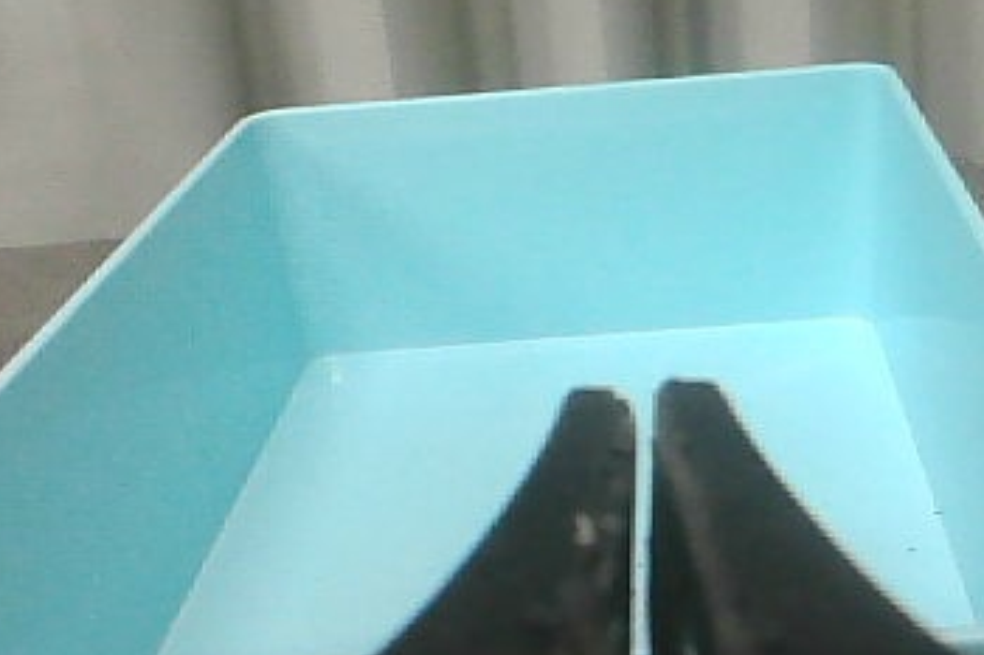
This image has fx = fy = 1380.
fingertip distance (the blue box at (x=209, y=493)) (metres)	0.34
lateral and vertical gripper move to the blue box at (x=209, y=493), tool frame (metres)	left by 0.12, down by 0.17
